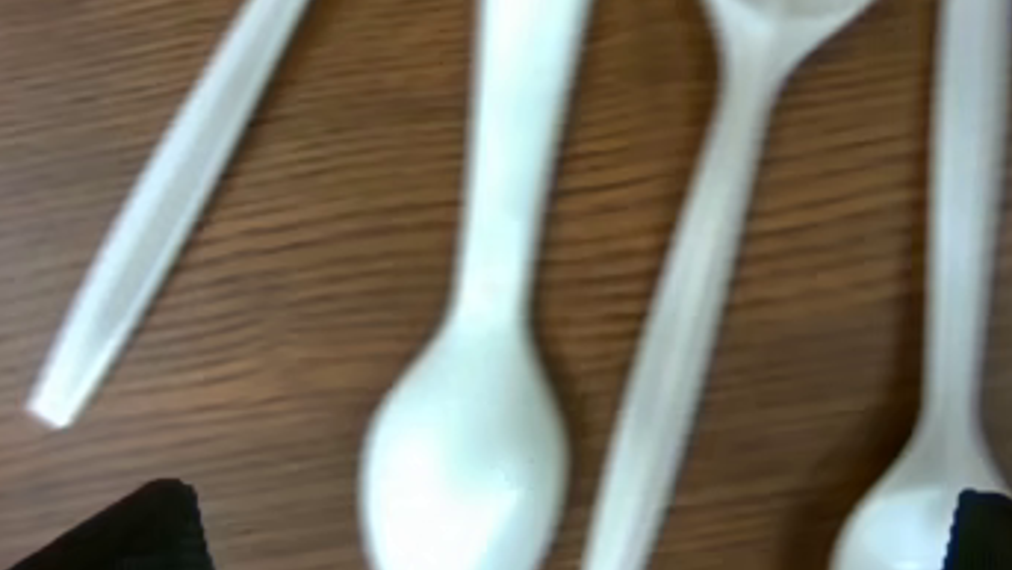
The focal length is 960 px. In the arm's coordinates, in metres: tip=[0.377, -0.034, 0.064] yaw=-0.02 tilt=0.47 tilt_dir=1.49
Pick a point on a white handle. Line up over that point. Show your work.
White handle: at (157, 217)
Spot straight below the gripper: (561, 402)
Gap right in the picture ≈ -0.073 m
Gap up in the picture ≈ 0.031 m
Picture right, in the arm's axes = (cos(yaw), sin(yaw)) = (cos(-0.02), sin(-0.02)) = (1.000, -0.020)
Picture up, in the arm's axes = (-sin(yaw), cos(yaw)) = (0.020, 1.000)
Move = gap right * picture right + gap up * picture up = -0.073 * (1.000, -0.020) + 0.031 * (0.020, 1.000) = (-0.072, 0.032) m
New position = tip + move = (0.377, -0.034) + (-0.072, 0.032) = (0.305, -0.002) m
Distance to move = sqrt((-0.072)^2 + 0.032^2) = 0.079 m
Lined up already (within 0.02 m)? 0.079 >= 0.02, so no
